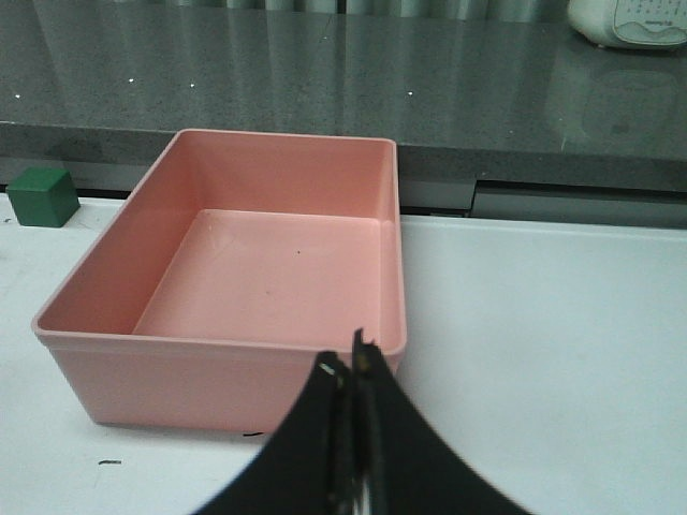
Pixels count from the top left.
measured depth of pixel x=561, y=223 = 637 millimeters
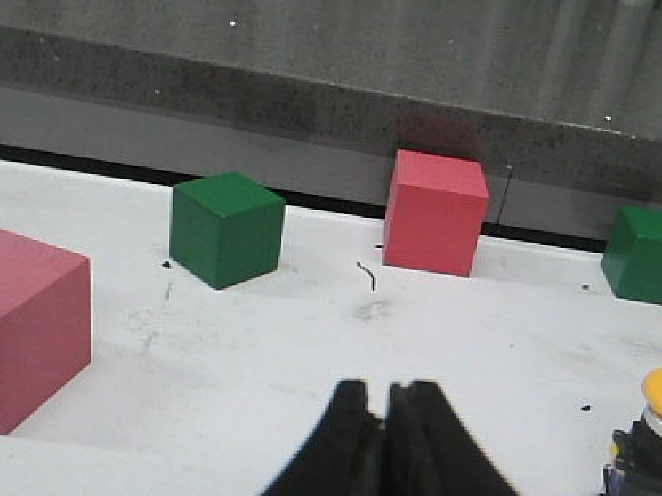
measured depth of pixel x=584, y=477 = 364 millimeters
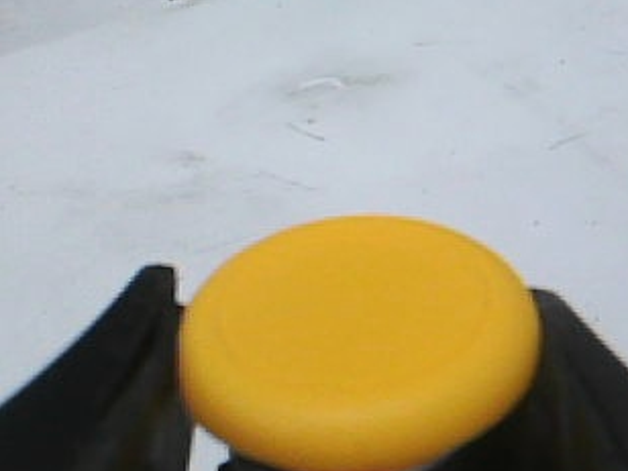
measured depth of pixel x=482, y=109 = 246 millimeters
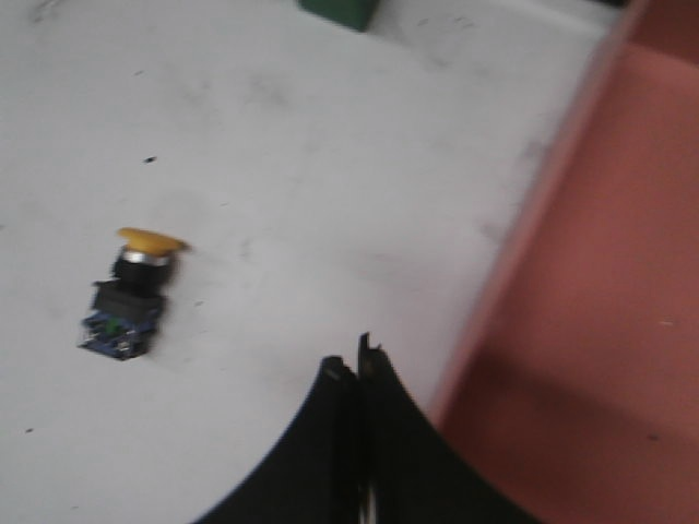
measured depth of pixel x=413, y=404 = 91 millimeters
